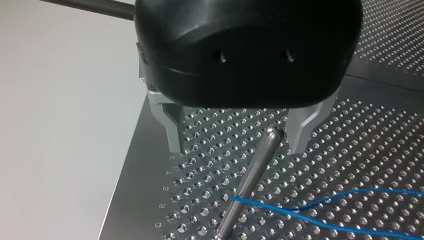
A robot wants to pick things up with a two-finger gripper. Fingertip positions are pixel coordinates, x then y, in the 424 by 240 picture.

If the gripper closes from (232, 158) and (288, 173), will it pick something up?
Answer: Yes

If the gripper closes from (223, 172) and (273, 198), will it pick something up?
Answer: No

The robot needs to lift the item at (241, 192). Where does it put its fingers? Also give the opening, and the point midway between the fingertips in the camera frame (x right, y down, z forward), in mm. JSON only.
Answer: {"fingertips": [[235, 151], [283, 176]], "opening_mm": 35, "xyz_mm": [29, 23, 201]}

